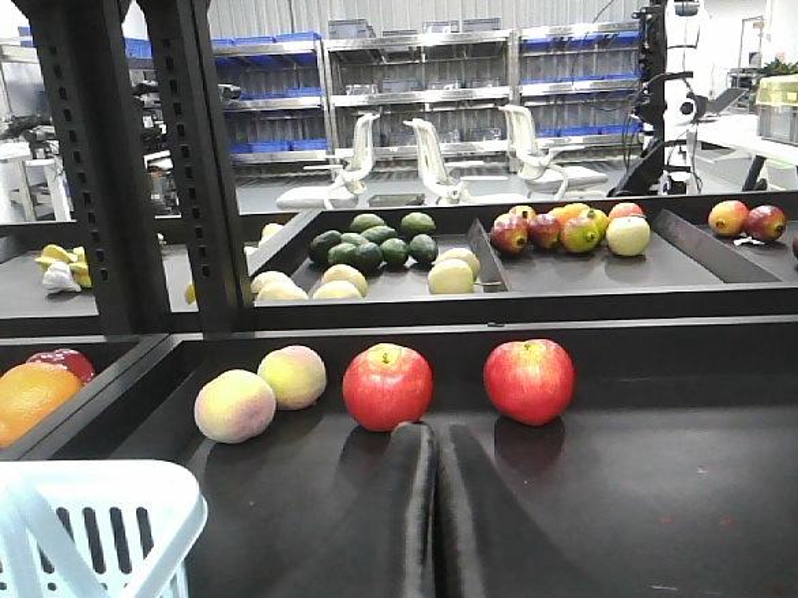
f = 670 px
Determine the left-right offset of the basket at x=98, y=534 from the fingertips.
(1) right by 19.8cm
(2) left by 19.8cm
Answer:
(2)
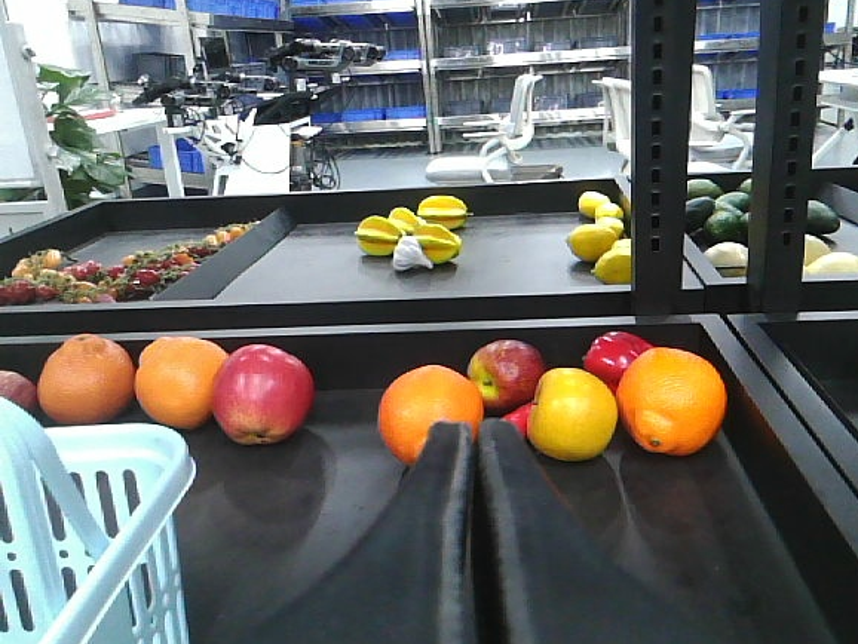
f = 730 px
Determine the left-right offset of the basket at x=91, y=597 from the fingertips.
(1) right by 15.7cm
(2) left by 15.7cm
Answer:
(2)
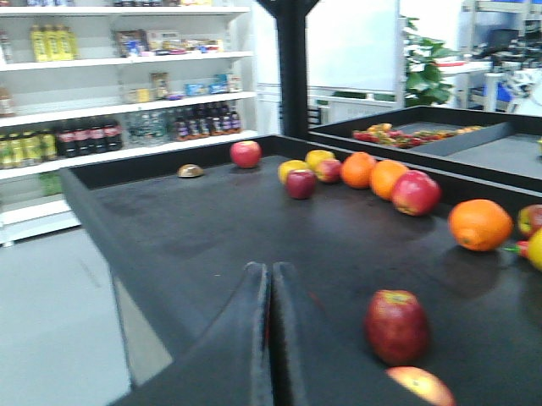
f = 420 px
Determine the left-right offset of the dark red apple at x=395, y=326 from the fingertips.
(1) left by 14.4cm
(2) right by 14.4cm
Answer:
(2)
